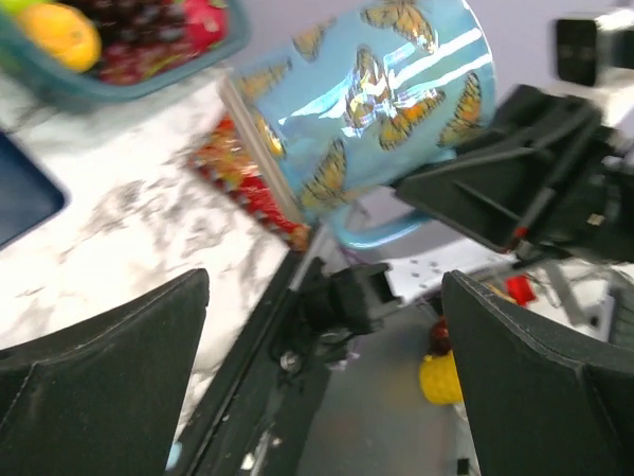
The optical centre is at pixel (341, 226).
**Describe the blue mug's position with the gripper's fingertips as the reference point: three values x, y, z in m, camera axes x right, y down, z forward.**
(0.019, -0.072, 0.025)

